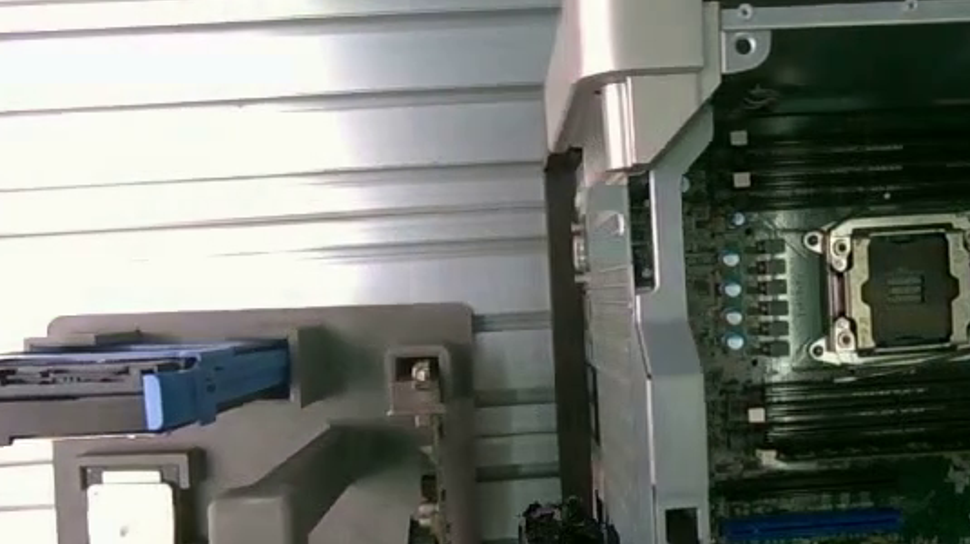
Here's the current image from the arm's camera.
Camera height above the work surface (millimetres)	375
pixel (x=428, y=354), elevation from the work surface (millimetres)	43
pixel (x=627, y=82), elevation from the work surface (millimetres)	165
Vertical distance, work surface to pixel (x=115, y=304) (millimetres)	0
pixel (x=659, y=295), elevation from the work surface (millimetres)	152
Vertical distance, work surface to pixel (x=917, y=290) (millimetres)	16
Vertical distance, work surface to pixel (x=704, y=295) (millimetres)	18
